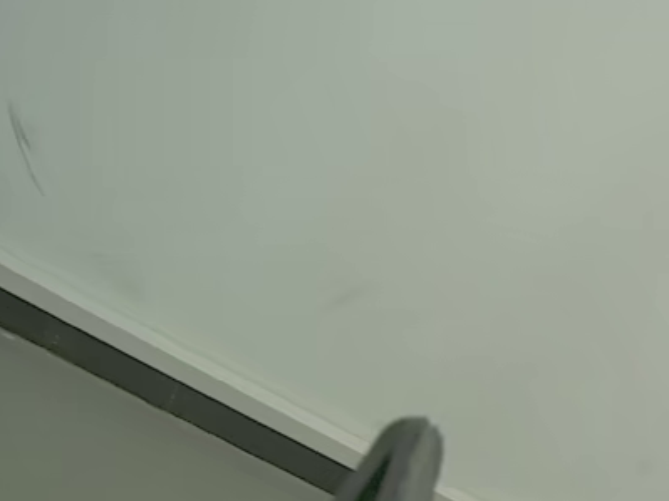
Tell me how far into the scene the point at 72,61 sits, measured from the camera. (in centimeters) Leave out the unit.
67.0
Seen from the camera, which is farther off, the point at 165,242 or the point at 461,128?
point at 165,242
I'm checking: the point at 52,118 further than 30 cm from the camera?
Yes
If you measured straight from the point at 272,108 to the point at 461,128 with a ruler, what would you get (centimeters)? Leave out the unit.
13.5
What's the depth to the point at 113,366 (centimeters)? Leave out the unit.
76.4
